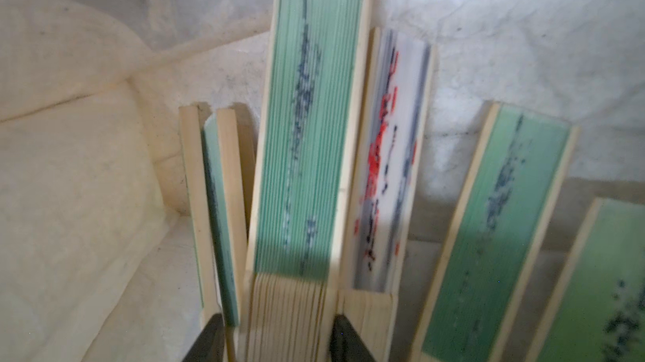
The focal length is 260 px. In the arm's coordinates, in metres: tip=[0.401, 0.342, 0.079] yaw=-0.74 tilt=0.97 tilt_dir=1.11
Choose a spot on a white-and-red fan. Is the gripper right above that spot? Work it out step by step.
White-and-red fan: at (391, 156)
Going straight down, the gripper lands at: (288, 329)
Offset right in the image ≈ 0.044 m
Offset up in the image ≈ 0.059 m
Image right, in the arm's axes = (cos(yaw), sin(yaw)) = (cos(-0.74), sin(-0.74)) = (0.738, -0.674)
Image up, in the arm's axes = (-sin(yaw), cos(yaw)) = (0.674, 0.738)
Move = offset right * image right + offset up * image up = 0.044 * (0.738, -0.674) + 0.059 * (0.674, 0.738) = (0.072, 0.014) m
New position = tip + move = (0.401, 0.342) + (0.072, 0.014) = (0.473, 0.356) m
Length of the move = sqrt(0.072^2 + 0.014^2) = 0.073 m
Lined up (within 0.02 m)? 0.073 >= 0.02, so no
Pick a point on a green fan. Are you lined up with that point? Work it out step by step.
Green fan: at (309, 128)
Going straight down, the gripper lands at: (288, 329)
Offset right in the image ≈ 0.018 m
Offset up in the image ≈ 0.062 m
Image right, in the arm's axes = (cos(yaw), sin(yaw)) = (cos(-0.74), sin(-0.74)) = (0.738, -0.674)
Image up, in the arm's axes = (-sin(yaw), cos(yaw)) = (0.674, 0.738)
Move = offset right * image right + offset up * image up = 0.018 * (0.738, -0.674) + 0.062 * (0.674, 0.738) = (0.055, 0.034) m
New position = tip + move = (0.401, 0.342) + (0.055, 0.034) = (0.456, 0.376) m
Length of the move = sqrt(0.055^2 + 0.034^2) = 0.065 m
Lined up (within 0.02 m)? 0.065 >= 0.02, so no
